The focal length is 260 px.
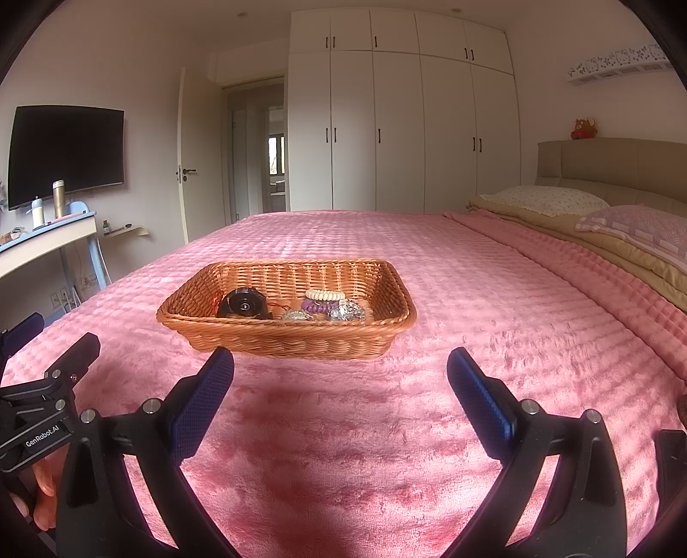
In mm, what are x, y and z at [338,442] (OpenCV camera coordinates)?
(-3, 126, 177)

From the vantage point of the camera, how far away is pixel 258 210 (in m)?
3.849

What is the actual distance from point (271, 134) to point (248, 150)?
0.534 metres

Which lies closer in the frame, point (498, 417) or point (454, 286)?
point (498, 417)

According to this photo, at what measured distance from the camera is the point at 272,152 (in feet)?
13.388

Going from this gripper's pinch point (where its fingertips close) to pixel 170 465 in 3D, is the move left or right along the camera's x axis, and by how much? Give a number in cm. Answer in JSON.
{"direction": "left", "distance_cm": 4.4}

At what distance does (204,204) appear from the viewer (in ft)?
7.620

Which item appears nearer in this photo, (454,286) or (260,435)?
(260,435)

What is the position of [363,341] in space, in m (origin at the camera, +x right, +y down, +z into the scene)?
(0.020, 0.060, 0.252)

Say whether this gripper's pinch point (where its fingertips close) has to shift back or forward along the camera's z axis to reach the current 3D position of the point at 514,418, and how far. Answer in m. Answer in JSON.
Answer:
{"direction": "back", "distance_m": 0.072}

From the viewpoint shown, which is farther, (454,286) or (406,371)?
(454,286)

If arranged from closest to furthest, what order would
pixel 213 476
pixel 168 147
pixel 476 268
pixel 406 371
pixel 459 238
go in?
1. pixel 213 476
2. pixel 406 371
3. pixel 476 268
4. pixel 459 238
5. pixel 168 147

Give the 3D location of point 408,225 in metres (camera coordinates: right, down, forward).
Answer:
(0.269, -0.220, 1.050)

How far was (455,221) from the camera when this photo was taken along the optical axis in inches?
46.72

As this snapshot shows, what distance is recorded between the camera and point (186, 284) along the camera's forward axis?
0.318 meters

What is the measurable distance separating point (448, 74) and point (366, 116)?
0.873 metres

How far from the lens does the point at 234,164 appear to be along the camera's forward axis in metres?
3.564

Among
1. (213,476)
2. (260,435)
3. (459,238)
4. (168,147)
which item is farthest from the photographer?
(168,147)

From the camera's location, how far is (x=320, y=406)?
214 mm

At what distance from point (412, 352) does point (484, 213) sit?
4.093 ft

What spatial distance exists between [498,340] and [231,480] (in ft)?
1.078

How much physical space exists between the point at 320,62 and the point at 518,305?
230.3 centimetres

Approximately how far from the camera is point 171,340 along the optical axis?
290mm

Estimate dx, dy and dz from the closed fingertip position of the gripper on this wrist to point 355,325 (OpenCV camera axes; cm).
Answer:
(1.0, 0.5, 10.7)

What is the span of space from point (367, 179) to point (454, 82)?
1221 mm

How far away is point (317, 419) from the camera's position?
199 mm

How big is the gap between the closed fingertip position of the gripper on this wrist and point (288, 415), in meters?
0.118
